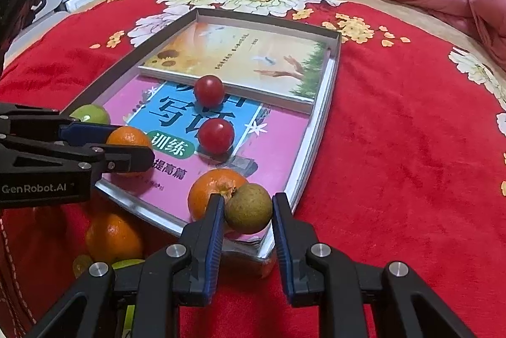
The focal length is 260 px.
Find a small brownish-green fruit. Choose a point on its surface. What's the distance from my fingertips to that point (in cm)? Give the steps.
Where the fingertips would meet: at (252, 205), depth ≈ 12.9 cm
Small brownish-green fruit: at (249, 207), depth ≈ 10.3 cm
Forward = object depth − fingertip depth = 10.3 − 12.9 = -2.6 cm
Right of the fingertips ≈ -0.1 cm
Down from the fingertips ≈ -0.7 cm
Distance = √(forward² + right² + down²) = √((-2.6)² + (-0.1)² + (-0.7)²) = 2.7 cm
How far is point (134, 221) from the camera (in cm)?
15.5
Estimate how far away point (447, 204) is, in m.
0.165
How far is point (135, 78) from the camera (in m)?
0.283
